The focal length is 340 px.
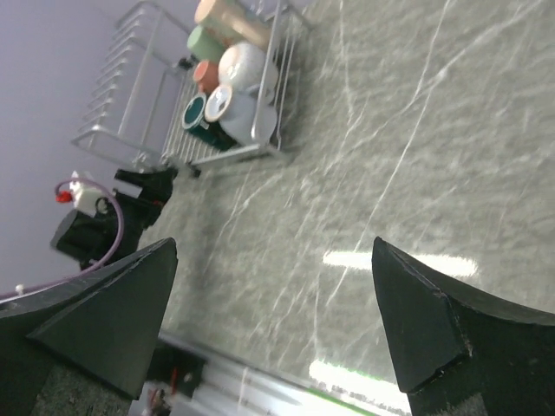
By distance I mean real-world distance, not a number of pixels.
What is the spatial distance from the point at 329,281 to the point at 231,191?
0.998ft

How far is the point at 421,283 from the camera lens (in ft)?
0.31

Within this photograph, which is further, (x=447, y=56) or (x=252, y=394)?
(x=252, y=394)

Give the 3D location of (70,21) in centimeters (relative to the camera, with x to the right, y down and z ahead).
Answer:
(-50.3, -43.7, 79.4)

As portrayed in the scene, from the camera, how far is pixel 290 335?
489 millimetres

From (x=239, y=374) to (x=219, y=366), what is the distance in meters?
0.05

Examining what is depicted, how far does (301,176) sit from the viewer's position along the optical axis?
572 millimetres

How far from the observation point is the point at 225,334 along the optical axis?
57.3cm

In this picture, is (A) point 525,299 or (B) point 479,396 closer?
(B) point 479,396

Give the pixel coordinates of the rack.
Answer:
(131,113)

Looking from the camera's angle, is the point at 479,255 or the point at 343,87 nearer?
the point at 479,255

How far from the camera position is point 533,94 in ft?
1.24

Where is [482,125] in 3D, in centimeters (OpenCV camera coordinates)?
(23.8, -9.7, 40.4)

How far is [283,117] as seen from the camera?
2.138 ft

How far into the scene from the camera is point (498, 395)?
0.06m

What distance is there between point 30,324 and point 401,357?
0.336 ft

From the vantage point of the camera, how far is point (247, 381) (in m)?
0.51

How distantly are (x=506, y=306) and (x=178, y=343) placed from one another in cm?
66.9
